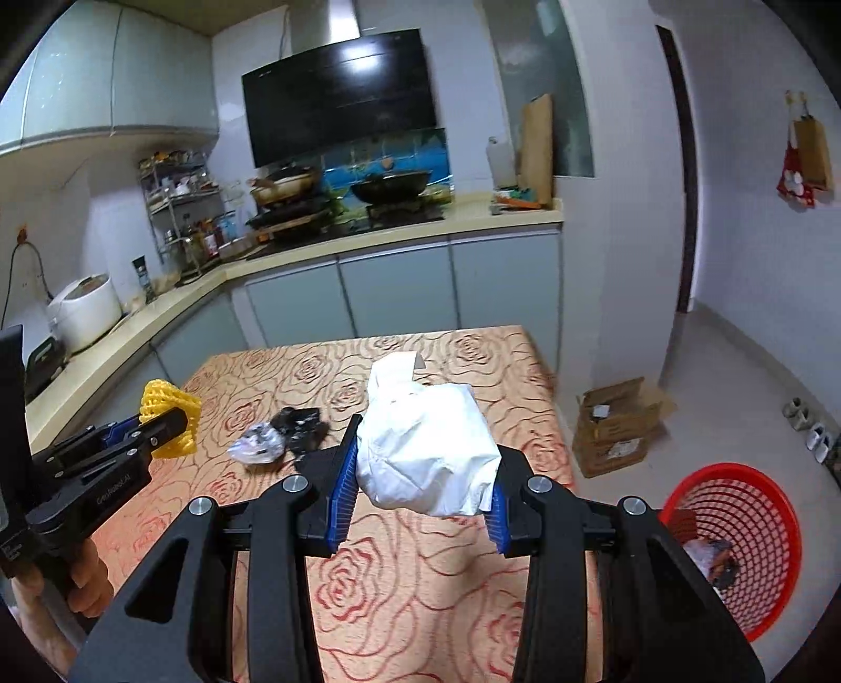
Quick check: width of the white paper located at (427, 456) in cm? Round it. Write numbers in words.

Five centimetres.

For the log: distance between the white paper located at (427, 456) and the cutting board located at (535, 153) in cm? Round it. Write numbers in words.

One hundred fourteen centimetres.

Can you tell how far the cutting board located at (535, 153) is from the camera in cm? Round it. Write numbers in words.

Ninety-one centimetres.

